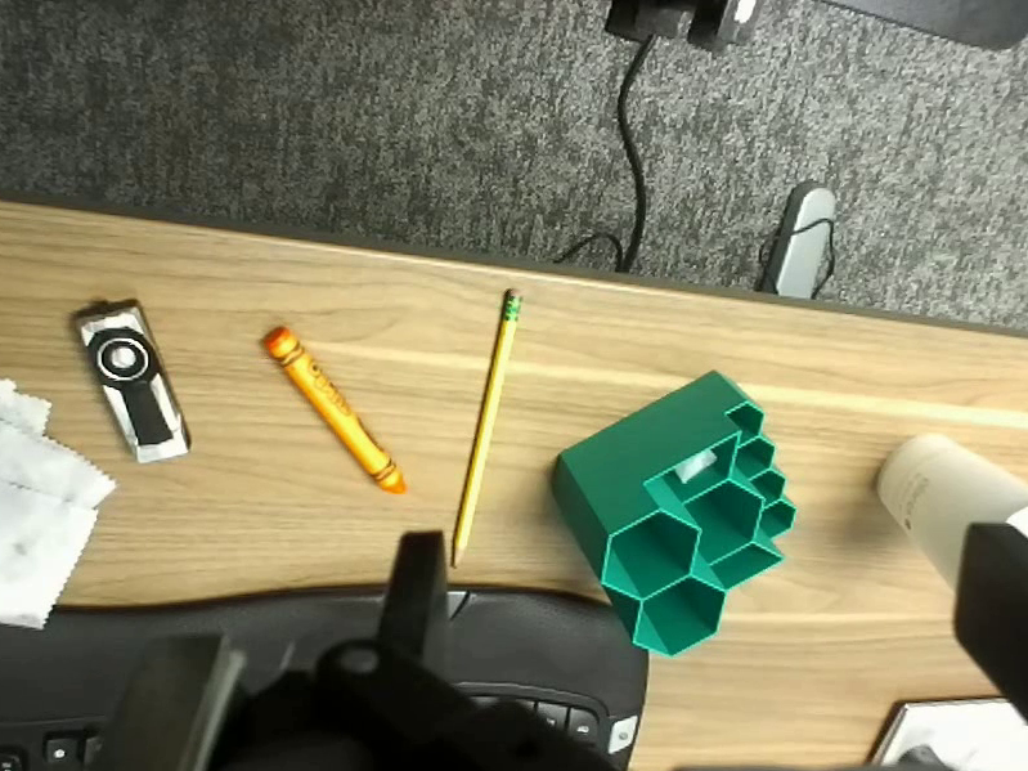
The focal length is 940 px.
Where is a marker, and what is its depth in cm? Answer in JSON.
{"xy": [282, 345], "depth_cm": 45.7}
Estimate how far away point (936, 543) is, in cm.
54.6
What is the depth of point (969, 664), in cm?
72.4
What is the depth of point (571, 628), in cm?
58.3
